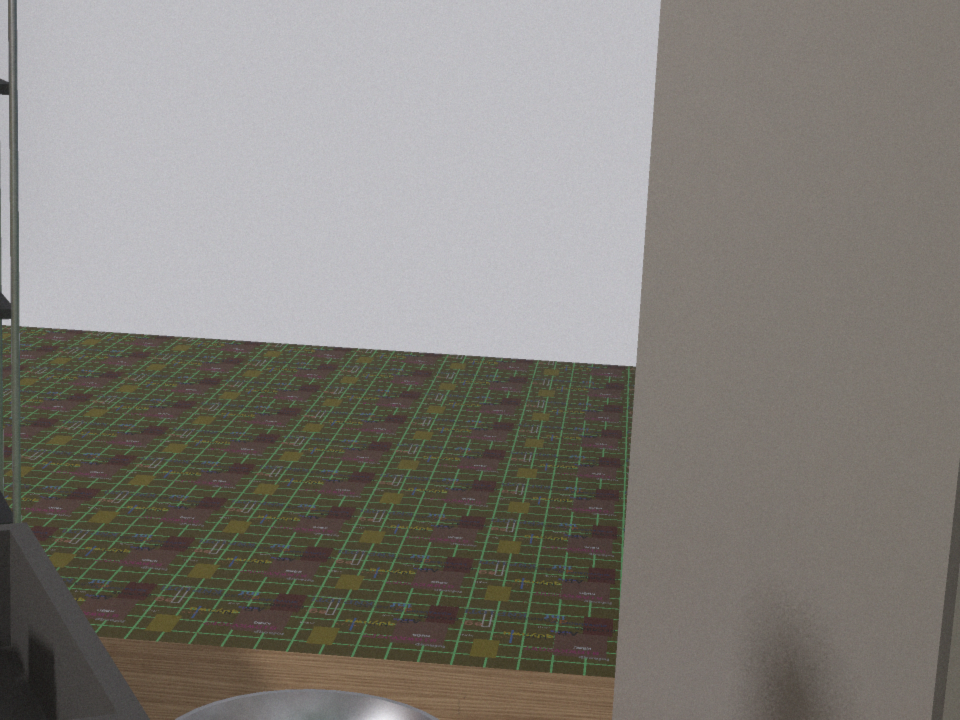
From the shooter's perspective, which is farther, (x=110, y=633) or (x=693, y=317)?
(x=110, y=633)

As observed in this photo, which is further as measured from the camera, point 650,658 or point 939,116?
point 650,658

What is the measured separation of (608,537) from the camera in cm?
357.7

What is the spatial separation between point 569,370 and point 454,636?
87.61 inches

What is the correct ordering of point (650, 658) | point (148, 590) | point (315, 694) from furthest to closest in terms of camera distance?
1. point (148, 590)
2. point (315, 694)
3. point (650, 658)

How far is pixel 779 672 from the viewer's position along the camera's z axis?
0.675 meters

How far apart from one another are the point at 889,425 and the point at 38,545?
560 mm

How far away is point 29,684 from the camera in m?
0.977

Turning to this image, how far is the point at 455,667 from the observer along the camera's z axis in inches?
40.98

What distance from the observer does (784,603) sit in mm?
670

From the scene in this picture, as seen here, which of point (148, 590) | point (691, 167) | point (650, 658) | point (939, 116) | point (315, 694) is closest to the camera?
point (939, 116)

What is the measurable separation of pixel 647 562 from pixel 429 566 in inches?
102.27

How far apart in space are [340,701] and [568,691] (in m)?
0.179

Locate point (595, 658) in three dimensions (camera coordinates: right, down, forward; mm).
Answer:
(195, 503, 2920)

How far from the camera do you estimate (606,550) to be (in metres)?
3.492

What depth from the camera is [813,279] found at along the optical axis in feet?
2.110

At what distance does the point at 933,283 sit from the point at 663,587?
230 mm

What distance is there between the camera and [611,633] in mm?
3039

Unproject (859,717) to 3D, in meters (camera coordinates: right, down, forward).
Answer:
(0.137, 0.130, 0.627)

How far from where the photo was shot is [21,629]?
0.995 metres

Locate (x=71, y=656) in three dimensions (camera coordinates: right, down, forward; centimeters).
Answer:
(-20.4, 14.8, 86.4)

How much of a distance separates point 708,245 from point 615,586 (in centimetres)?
261.9
